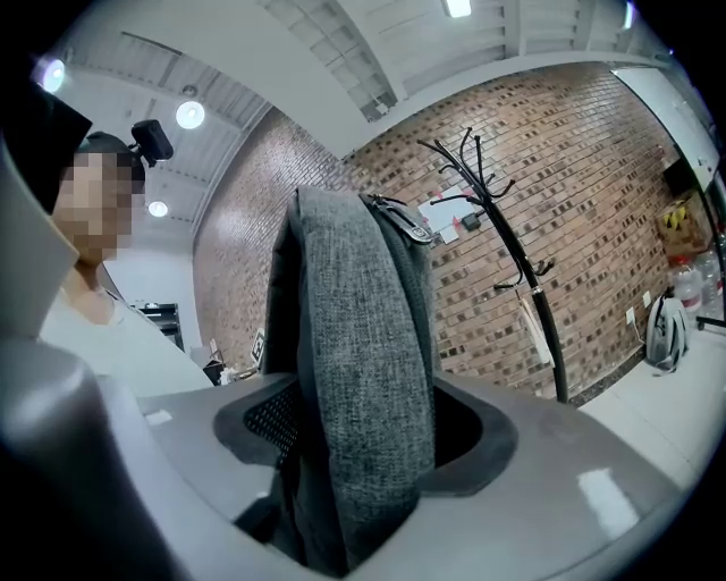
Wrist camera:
| true distance point (387, 354) to point (467, 185) (cm) | 125.9 |
| point (387, 354) distance to camera (cm) | 6.0 |
| viewer distance to point (467, 185) (cm) | 89.2 |
| camera range to point (506, 333) (cm) | 81.2 |
| camera depth of point (445, 338) (cm) | 99.0 |
| depth diff point (222, 182) - point (402, 186) (cm) | 182.0 |
| point (436, 143) depth from viewpoint (cm) | 62.8 |
